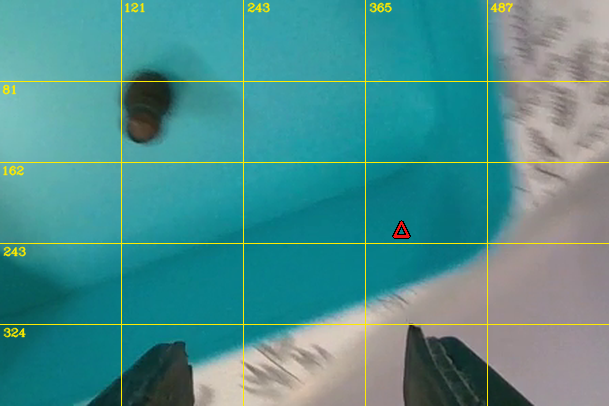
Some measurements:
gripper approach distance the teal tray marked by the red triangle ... 86 mm
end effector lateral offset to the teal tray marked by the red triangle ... Right by 28 mm
